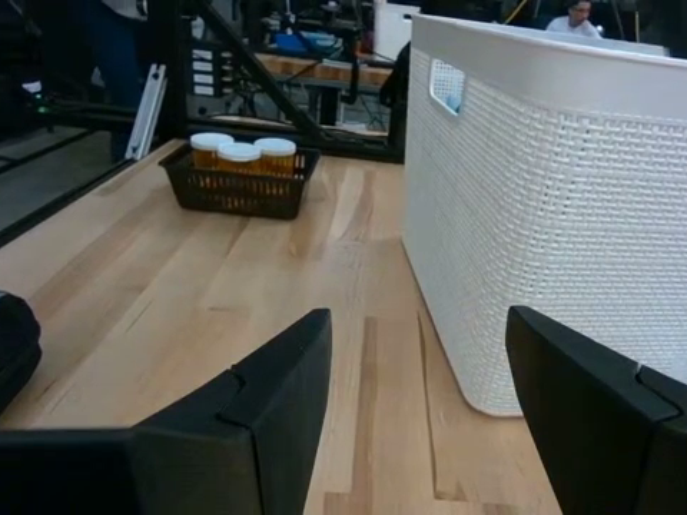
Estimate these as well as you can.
Is point (29, 100) less than 40 inches from the camera? Answer in JSON. -> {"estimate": true}
Between point (431, 376) and point (307, 444), which is nearer the lens? Answer in JSON. -> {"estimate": "point (307, 444)"}
Relative to the camera, is point (23, 185) nearer than point (445, 309)? Answer in JSON. -> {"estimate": false}
What's the straight distance from point (431, 376) over to point (445, 309) in inches? Round it. Answer in JSON. -> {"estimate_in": 2}
Next: point (471, 447) or point (264, 36), which is closer to the camera? Answer in JSON. -> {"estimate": "point (471, 447)"}
